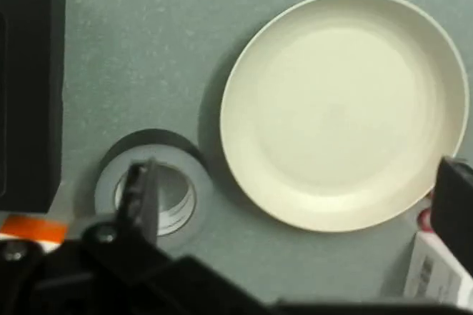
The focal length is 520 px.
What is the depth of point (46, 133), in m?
0.466
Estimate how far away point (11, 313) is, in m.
0.091
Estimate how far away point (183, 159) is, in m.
0.507
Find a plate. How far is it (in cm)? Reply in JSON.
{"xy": [347, 96], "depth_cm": 55.2}
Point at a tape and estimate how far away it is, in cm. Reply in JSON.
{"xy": [153, 143], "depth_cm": 50.8}
